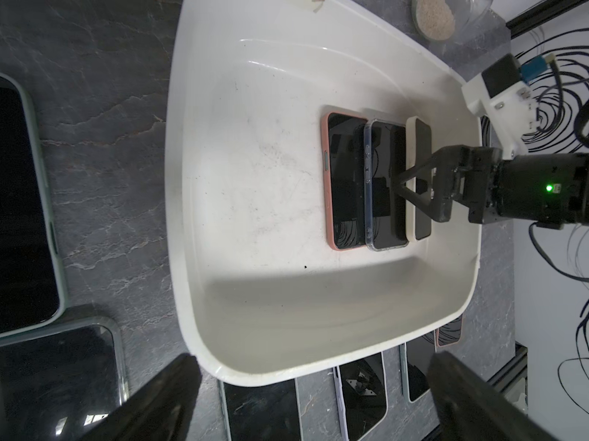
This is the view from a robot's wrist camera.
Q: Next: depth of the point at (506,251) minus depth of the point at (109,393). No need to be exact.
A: Approximately 13 inches
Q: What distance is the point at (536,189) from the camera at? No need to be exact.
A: Approximately 8 inches
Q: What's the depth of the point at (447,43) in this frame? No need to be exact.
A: Approximately 16 inches
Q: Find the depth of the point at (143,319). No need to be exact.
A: Approximately 8 inches
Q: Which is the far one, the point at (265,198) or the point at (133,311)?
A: The point at (265,198)
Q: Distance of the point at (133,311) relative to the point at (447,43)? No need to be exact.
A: Approximately 22 inches
